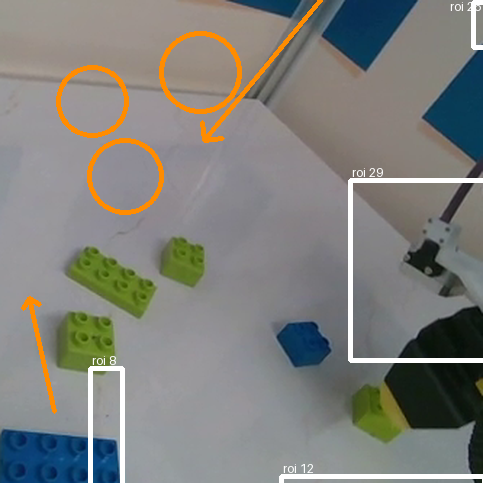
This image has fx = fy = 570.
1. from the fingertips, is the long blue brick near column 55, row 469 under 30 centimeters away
Yes
